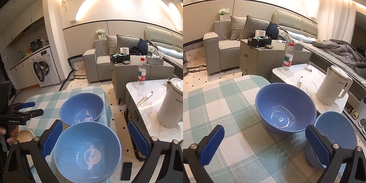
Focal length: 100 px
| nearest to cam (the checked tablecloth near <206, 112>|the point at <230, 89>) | The checked tablecloth near <206, 112> |
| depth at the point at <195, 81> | 93.4 cm |
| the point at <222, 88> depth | 34.9 cm |
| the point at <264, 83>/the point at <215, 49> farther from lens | The point at <215, 49> |
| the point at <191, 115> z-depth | 22.3 cm |
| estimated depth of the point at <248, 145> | 21.6 cm |
